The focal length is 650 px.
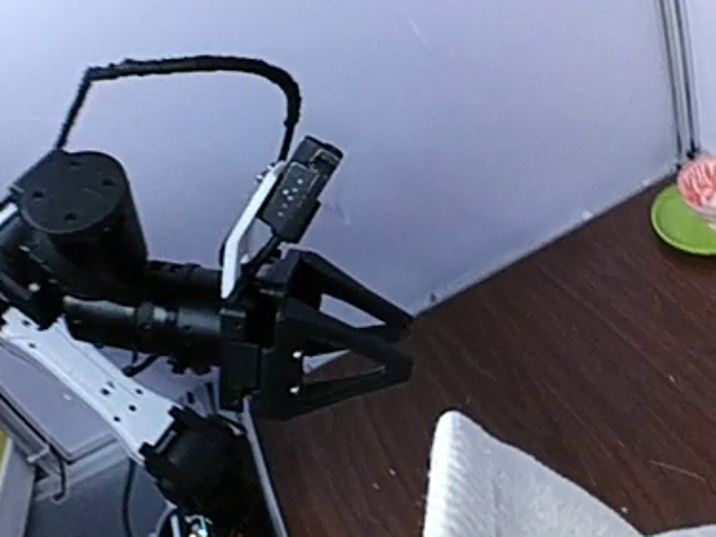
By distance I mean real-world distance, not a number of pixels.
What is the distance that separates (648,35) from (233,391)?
0.739 m

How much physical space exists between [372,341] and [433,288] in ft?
1.629

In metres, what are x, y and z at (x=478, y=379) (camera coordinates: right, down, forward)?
(0.130, 0.121, 0.684)

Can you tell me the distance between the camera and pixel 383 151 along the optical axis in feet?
2.409

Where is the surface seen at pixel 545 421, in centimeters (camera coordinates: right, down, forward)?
(18.4, 15.3, 61.0)

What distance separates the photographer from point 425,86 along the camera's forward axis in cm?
71.2

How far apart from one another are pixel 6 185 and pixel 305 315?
46.0cm

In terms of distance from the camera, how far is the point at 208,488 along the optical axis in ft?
1.858

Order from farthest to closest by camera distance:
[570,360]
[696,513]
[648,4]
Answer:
1. [648,4]
2. [570,360]
3. [696,513]

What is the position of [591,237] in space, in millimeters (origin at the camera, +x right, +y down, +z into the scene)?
(296, -39, 783)

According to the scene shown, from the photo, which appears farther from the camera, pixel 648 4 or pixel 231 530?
pixel 648 4

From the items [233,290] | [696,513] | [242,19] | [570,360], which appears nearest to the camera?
[233,290]

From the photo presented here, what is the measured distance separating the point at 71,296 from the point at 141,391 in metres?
0.272

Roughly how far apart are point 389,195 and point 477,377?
23.8 cm

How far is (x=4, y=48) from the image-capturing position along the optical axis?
21.53 inches

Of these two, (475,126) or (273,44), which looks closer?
(273,44)

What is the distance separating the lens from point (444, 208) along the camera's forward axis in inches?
31.31

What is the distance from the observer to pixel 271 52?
63.9cm

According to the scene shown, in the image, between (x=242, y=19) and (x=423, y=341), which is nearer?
(x=242, y=19)

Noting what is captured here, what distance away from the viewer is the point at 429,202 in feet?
2.578

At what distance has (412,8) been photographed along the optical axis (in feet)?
2.166

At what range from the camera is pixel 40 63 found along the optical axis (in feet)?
1.859

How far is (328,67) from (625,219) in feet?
1.390
